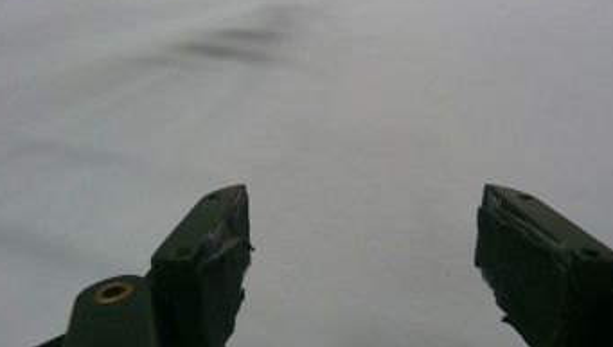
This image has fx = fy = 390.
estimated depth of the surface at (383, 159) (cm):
20
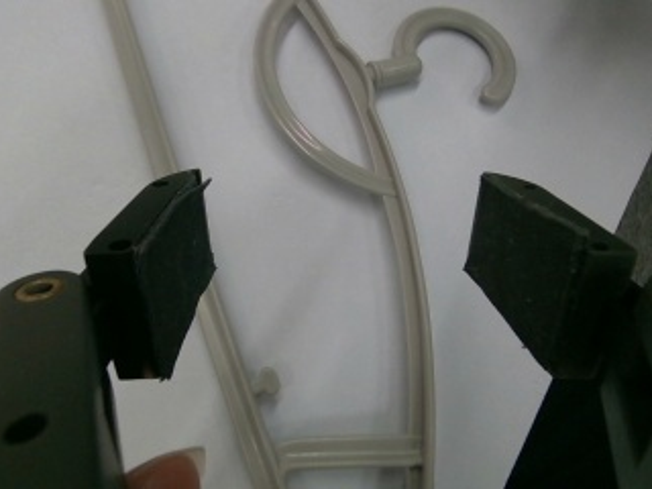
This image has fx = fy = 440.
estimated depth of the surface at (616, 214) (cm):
21
